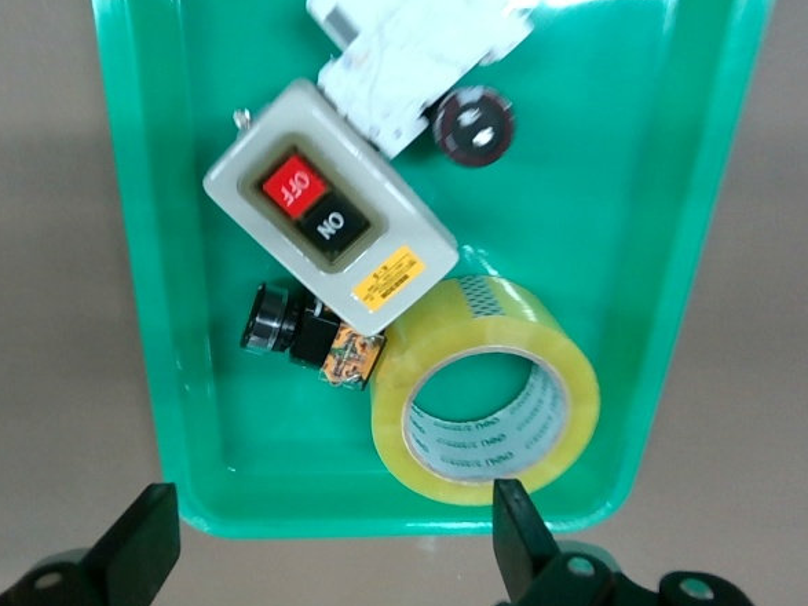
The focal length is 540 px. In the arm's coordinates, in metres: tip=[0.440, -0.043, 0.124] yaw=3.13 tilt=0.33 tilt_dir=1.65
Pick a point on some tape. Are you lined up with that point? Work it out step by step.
Tape: at (448, 462)
Spot straight below the gripper: (343, 334)
Error right in the image ≈ 0.053 m
Error up in the image ≈ -0.076 m
Image right, in the arm's axes = (cos(yaw), sin(yaw)) = (cos(3.13), sin(3.13)) = (-1.000, 0.012)
Image up, in the arm's axes = (-sin(yaw), cos(yaw)) = (-0.012, -1.000)
Move = error right * image right + error up * image up = 0.053 * (-1.000, 0.012) + (-0.076) * (-0.012, -1.000) = (-0.052, 0.077) m
Target = tip + move = (0.440, -0.043) + (-0.052, 0.077) = (0.388, 0.034) m
Length of the move = sqrt((-0.052)^2 + 0.077^2) = 0.093 m
Lined up (within 0.02 m)? 0.093 >= 0.02, so no
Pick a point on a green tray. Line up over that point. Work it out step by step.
Green tray: at (625, 87)
Spot straight below the gripper: (343, 334)
Error right in the image ≈ 0.133 m
Error up in the image ≈ 0.108 m
Image right, in the arm's axes = (cos(yaw), sin(yaw)) = (cos(3.13), sin(3.13)) = (-1.000, 0.012)
Image up, in the arm's axes = (-sin(yaw), cos(yaw)) = (-0.012, -1.000)
Move = error right * image right + error up * image up = 0.133 * (-1.000, 0.012) + 0.108 * (-0.012, -1.000) = (-0.134, -0.106) m
Target = tip + move = (0.440, -0.043) + (-0.134, -0.106) = (0.306, -0.149) m
Length of the move = sqrt((-0.134)^2 + (-0.106)^2) = 0.171 m
Lined up before moving (within 0.02 m)? 0.171 >= 0.02, so no
